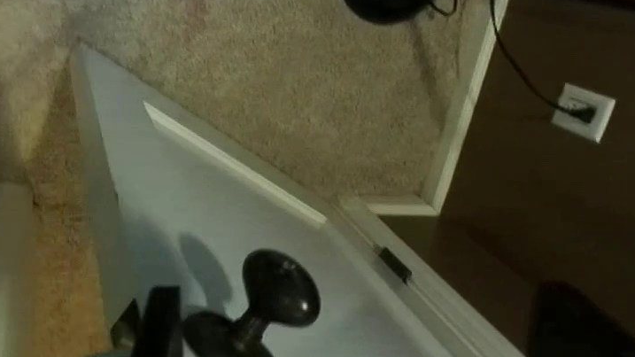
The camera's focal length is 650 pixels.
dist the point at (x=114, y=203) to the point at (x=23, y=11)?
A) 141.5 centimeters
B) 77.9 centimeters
B) 77.9 centimeters
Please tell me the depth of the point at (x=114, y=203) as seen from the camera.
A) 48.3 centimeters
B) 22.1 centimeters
A) 48.3 centimeters
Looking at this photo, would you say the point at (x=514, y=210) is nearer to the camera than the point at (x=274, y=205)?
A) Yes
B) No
B) No
